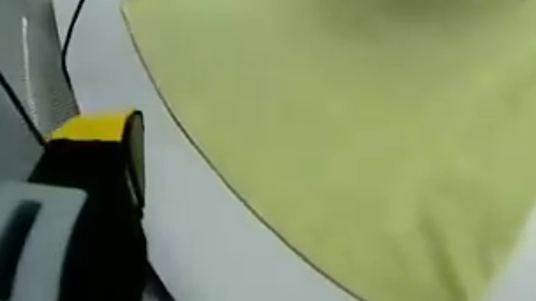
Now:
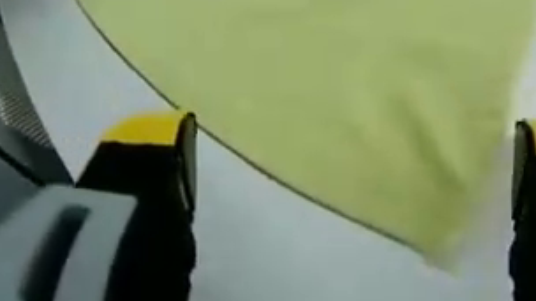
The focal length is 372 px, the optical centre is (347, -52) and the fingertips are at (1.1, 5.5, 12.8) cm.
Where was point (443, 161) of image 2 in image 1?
[454, 277]
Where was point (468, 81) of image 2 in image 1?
[488, 217]
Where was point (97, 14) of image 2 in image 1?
[159, 79]
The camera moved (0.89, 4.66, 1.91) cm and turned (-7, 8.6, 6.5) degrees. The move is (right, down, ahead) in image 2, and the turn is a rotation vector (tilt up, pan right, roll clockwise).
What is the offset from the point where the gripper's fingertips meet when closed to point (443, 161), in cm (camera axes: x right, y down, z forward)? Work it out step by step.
Same point in image 1: (454, 277)
Lens distortion: too large to triangulate
Depth by eye: about 11.1 cm
Right of the camera: about 3.3 cm
Down from the camera: about 7.4 cm
Offset = (right, down, depth) - fingertips = (3.3, 7.4, 11.1) - (1.1, 5.5, 12.8) = (2.2, 1.9, -1.7) cm
Between the fingers? no
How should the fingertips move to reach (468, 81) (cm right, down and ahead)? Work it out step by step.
Same point in image 1: (488, 217)
Lens distortion: too large to triangulate
Depth by eye: about 13.3 cm
Right of the camera: about 4.7 cm
Down from the camera: about 5.2 cm
Offset = (right, down, depth) - fingertips = (4.7, 5.2, 13.3) - (1.1, 5.5, 12.8) = (3.6, -0.3, 0.5) cm
Between the fingers? maybe
